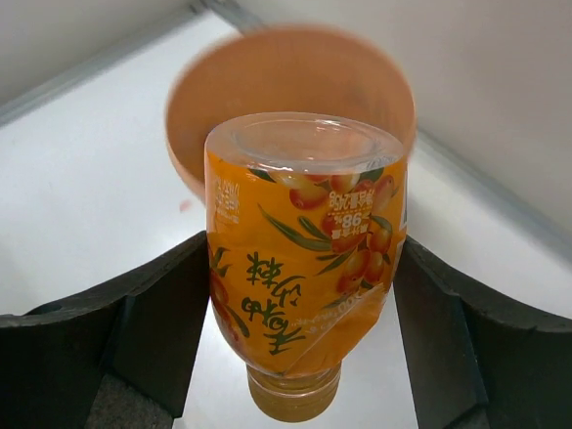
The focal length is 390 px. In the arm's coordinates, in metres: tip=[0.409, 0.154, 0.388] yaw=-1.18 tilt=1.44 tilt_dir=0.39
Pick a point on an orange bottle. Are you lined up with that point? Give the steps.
Orange bottle: pixel (304, 243)
Spot straight below the gripper: (310, 373)
Offset right in the image ≈ 0.002 m
Offset up in the image ≈ -0.021 m (measured in the arm's xy plane; from this camera angle, the point appears above the landing spot)
Image right, in the arm's axes = (cos(yaw), sin(yaw)) = (cos(-1.18), sin(-1.18)) = (0.381, -0.925)
Image up, in the arm's axes = (-sin(yaw), cos(yaw)) = (0.925, 0.381)
Move = offset right × image right + offset up × image up = 0.002 × (0.381, -0.925) + (-0.021) × (0.925, 0.381) = (-0.019, -0.010) m
Target = tip + move = (0.409, 0.154) + (-0.019, -0.010) = (0.390, 0.144) m
Distance to move = √((-0.019)² + (-0.010)²) = 0.021 m
Lined up (within 0.02 m)? 0.021 ≥ 0.02, so no
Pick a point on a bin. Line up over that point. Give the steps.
Bin: pixel (192, 107)
Spot straight below the gripper: (310, 373)
Offset right in the image ≈ -0.126 m
Offset up in the image ≈ 0.223 m
Image right, in the arm's axes = (cos(yaw), sin(yaw)) = (cos(-1.18), sin(-1.18)) = (0.381, -0.925)
Image up, in the arm's axes = (-sin(yaw), cos(yaw)) = (0.925, 0.381)
Move = offset right × image right + offset up × image up = -0.126 × (0.381, -0.925) + 0.223 × (0.925, 0.381) = (0.158, 0.202) m
Target = tip + move = (0.409, 0.154) + (0.158, 0.202) = (0.567, 0.356) m
Distance to move = √(0.158² + 0.202²) = 0.256 m
Lined up to begin with (within 0.02 m)? 0.256 ≥ 0.02, so no
